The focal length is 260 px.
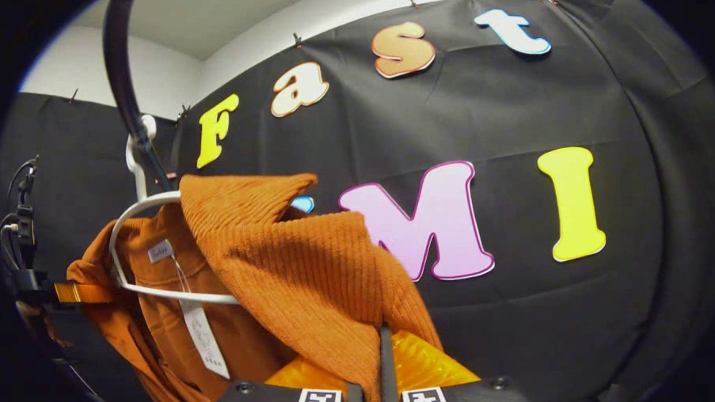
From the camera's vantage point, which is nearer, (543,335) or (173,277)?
(173,277)

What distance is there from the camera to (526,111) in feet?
1.538

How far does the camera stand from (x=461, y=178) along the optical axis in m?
0.509

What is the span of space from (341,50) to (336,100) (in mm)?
249

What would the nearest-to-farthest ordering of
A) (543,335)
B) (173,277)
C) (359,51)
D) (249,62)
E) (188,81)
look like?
(173,277), (543,335), (359,51), (249,62), (188,81)

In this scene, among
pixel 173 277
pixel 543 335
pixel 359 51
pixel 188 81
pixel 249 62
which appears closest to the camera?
pixel 173 277

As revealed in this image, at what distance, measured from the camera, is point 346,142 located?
651mm

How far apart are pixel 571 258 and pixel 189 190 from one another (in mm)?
638

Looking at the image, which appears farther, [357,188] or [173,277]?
[357,188]

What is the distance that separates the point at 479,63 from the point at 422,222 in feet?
1.664

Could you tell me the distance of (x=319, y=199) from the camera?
659 mm

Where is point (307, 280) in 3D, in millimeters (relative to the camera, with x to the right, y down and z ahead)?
(-22, 39, 104)

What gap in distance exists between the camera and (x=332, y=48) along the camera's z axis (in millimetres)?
734

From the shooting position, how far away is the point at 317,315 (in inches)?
3.83

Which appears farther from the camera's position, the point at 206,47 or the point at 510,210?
the point at 206,47

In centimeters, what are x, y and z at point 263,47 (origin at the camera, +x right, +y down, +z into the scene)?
(-69.8, -126.8, 141.8)

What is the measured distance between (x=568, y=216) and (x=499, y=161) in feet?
0.704

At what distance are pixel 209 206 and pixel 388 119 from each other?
0.568 metres

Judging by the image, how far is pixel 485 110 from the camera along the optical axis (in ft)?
1.679

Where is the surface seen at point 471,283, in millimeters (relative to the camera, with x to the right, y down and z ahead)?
(242, 200, 474)

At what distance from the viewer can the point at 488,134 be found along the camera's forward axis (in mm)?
503

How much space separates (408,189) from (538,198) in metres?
0.293

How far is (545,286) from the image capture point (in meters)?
0.406
